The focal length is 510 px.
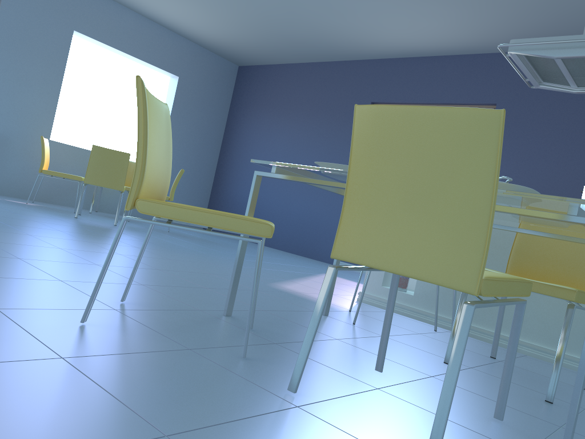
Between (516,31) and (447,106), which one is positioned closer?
(516,31)

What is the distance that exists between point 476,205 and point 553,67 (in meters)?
2.33

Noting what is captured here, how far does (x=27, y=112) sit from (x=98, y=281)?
4.92 metres

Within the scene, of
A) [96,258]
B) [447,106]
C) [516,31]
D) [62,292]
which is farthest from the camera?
[447,106]

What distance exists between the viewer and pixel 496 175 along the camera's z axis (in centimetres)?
101

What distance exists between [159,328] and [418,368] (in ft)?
2.87

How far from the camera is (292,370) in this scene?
1.39m

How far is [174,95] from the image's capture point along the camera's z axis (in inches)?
270

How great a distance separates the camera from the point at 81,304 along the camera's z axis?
5.24 feet

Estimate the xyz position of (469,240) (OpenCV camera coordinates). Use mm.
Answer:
(362, 44, 1035)

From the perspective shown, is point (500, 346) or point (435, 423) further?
point (500, 346)

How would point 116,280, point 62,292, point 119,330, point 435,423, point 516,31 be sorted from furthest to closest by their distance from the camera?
point 516,31, point 116,280, point 62,292, point 119,330, point 435,423

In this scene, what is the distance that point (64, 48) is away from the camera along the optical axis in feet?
18.6

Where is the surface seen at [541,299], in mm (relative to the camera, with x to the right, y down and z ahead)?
(1235, 396, 2515)

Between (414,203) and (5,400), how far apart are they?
2.81 ft

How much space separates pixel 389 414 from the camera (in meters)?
1.21

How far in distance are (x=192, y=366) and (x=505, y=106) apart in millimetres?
4646

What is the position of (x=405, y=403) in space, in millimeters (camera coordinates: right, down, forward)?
(294, 477, 1311)

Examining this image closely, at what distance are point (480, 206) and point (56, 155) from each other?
5.72 metres

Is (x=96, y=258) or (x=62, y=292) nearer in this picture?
(x=62, y=292)

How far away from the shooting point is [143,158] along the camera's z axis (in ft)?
4.58

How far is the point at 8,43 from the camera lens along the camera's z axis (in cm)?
525

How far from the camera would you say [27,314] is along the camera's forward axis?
1.37 m
